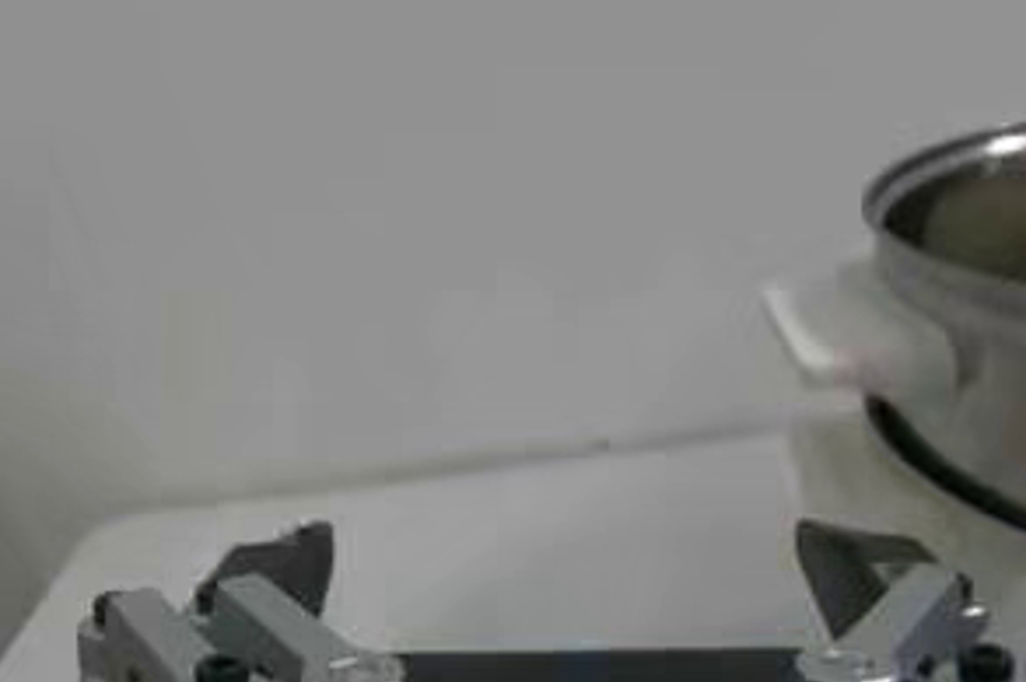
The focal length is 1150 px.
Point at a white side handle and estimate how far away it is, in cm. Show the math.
Pixel: (866, 344)
Opposite edges: (793, 356), (928, 318)
Size in the image = sqrt((928 - 793)^2 + (356 - 318)^2) = 140 px
Physical size: about 4.1 cm
Depth = focal length * physical size / size in the image = 1150 * 4.1 / 140 = 33.7 cm
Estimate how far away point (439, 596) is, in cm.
60.5
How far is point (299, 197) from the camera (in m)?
0.70
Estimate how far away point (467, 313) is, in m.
0.72
